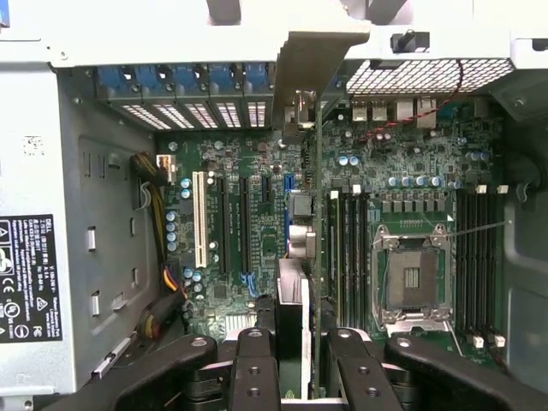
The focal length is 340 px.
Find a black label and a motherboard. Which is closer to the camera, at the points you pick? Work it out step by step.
Black label: pixel (29, 288), depth ≈ 16.7 cm
Motherboard: pixel (413, 193), depth ≈ 31.7 cm
Depths: 16.7 < 31.7
Closer to the camera: black label
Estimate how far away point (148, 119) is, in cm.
25.4
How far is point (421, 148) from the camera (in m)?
0.316
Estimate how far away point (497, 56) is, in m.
0.165
